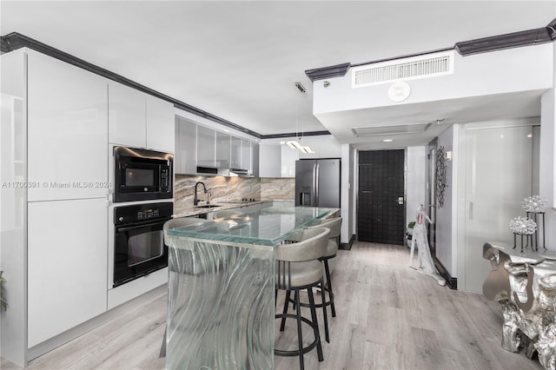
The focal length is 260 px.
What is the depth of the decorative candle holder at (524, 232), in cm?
221.1
